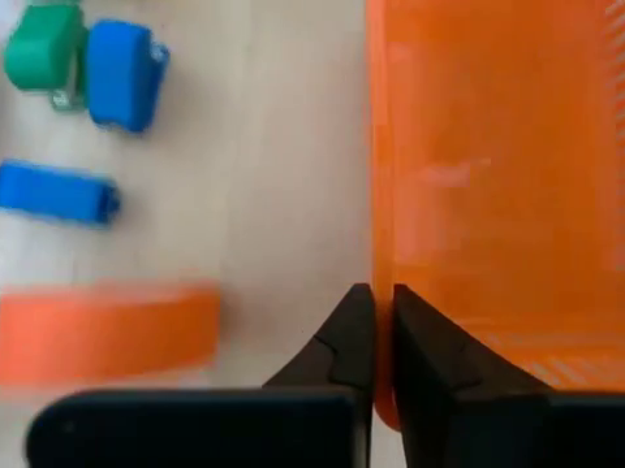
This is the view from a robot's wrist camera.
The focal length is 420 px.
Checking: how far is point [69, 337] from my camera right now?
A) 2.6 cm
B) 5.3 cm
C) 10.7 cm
C
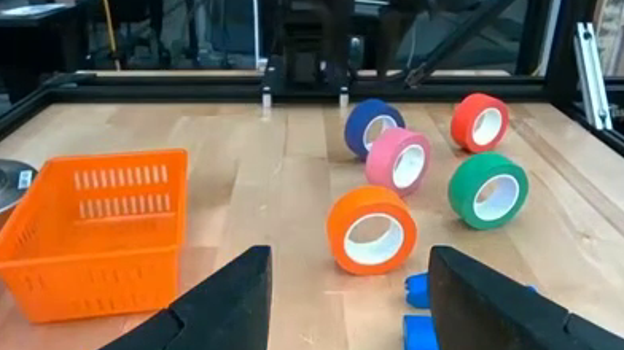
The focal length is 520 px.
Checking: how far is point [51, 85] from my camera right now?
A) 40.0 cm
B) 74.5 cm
B
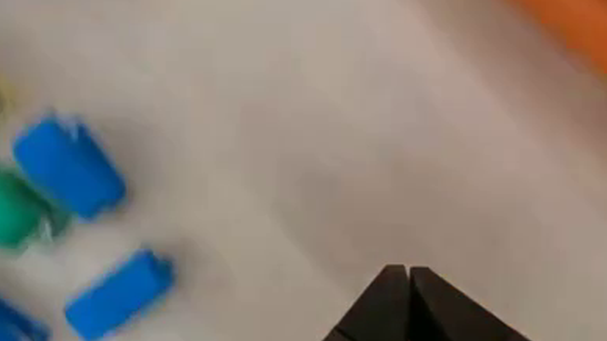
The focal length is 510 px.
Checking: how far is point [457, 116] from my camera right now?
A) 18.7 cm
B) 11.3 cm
A
